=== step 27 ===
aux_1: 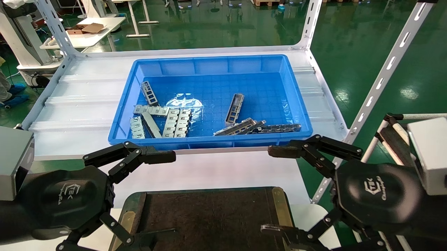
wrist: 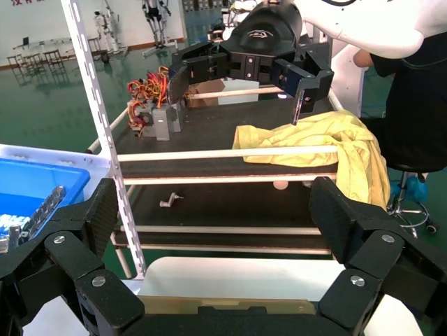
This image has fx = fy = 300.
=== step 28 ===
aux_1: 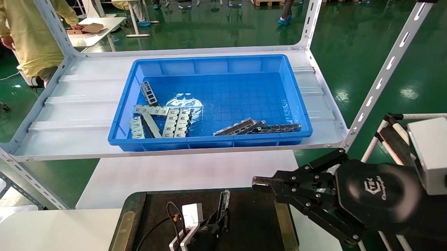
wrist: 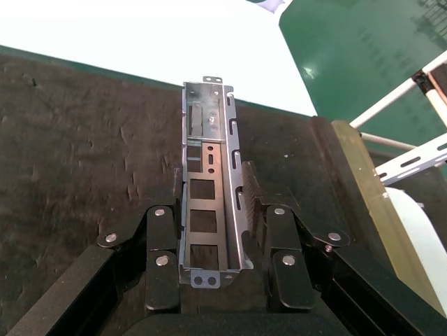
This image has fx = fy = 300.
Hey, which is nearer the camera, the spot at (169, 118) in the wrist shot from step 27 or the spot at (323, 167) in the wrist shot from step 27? spot at (323, 167) in the wrist shot from step 27
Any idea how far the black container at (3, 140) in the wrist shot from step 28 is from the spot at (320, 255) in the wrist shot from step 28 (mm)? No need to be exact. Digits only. 184
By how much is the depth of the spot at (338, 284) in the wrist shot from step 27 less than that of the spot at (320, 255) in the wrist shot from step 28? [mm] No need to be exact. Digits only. 26
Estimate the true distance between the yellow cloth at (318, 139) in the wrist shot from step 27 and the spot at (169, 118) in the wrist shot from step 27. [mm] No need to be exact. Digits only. 668
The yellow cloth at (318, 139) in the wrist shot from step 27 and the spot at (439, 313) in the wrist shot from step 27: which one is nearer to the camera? spot at (439, 313) in the wrist shot from step 27
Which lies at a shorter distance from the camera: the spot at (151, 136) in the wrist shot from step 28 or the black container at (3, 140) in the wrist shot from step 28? black container at (3, 140) in the wrist shot from step 28
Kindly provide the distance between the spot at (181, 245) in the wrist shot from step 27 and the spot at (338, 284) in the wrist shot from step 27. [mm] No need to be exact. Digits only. 1204
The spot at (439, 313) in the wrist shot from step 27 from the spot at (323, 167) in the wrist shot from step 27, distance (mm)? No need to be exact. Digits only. 1058
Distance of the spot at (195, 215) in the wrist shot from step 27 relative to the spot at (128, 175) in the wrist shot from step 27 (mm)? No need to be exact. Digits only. 366
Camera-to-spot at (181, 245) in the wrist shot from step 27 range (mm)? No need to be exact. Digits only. 1235
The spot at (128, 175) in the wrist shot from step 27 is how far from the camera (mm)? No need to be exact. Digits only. 1170
